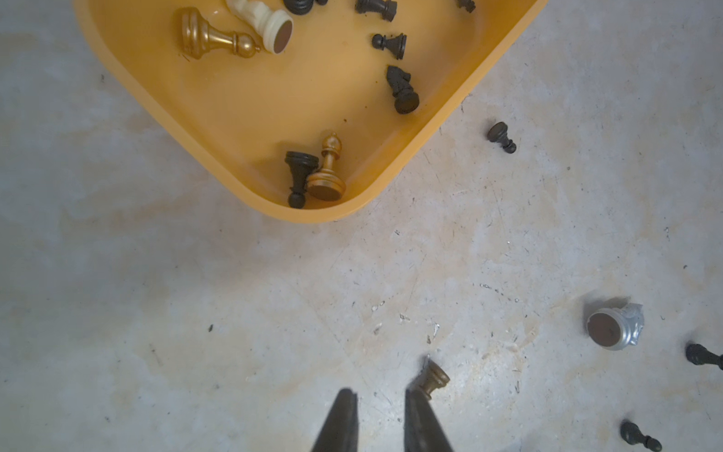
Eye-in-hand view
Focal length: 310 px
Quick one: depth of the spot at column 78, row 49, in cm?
18.5 centimeters.

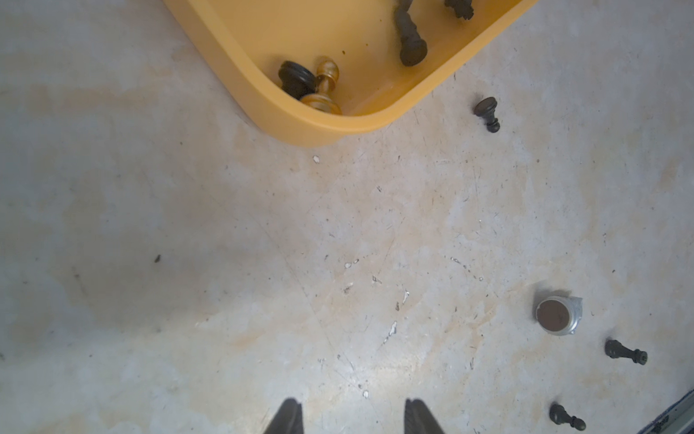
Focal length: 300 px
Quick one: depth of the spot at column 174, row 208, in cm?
15.0 centimeters.

